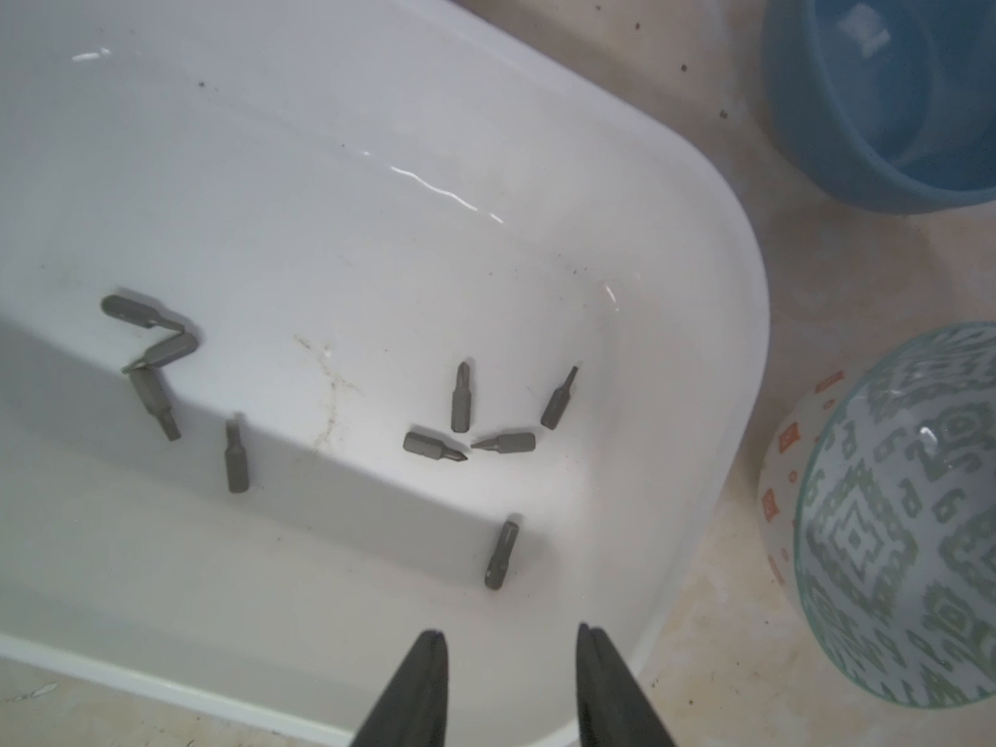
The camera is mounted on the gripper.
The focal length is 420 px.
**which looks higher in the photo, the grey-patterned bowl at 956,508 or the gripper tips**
The grey-patterned bowl at 956,508 is higher in the photo.

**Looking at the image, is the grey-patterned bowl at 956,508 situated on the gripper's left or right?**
Right.

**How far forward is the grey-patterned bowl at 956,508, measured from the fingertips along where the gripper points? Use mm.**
Something like 73 mm.

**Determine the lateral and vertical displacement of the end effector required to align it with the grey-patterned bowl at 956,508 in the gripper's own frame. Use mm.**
You'd move 175 mm to the right and 28 mm down.

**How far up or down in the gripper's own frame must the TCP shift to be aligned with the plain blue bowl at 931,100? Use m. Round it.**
In gripper coordinates, the vertical correction needed to align with the plain blue bowl at 931,100 is 0.11 m up.

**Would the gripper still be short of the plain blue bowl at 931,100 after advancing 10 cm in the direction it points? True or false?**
true

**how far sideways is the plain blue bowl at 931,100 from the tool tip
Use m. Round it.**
Something like 0.16 m to the right.

